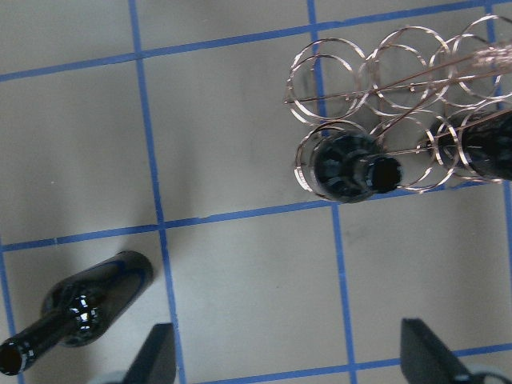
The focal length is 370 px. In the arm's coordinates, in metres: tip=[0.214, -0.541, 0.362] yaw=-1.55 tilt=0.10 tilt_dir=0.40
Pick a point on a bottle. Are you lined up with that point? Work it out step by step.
Bottle: pixel (82, 304)
Where the gripper would land: (277, 234)
Offset right in the picture ≈ -0.192 m
Offset up in the picture ≈ -0.048 m
Picture right, in the arm's axes = (cos(yaw), sin(yaw)) = (cos(-1.55), sin(-1.55)) = (0.021, -1.000)
Picture up, in the arm's axes = (-sin(yaw), cos(yaw)) = (1.000, 0.021)
Move = offset right × picture right + offset up × picture up = -0.192 × (0.021, -1.000) + (-0.048) × (1.000, 0.021) = (-0.052, 0.191) m
Target = tip + move = (0.214, -0.541) + (-0.052, 0.191) = (0.162, -0.350) m
Length of the move = √((-0.052)² + 0.191²) = 0.198 m
Lined up (within 0.02 m)? 0.198 ≥ 0.02, so no
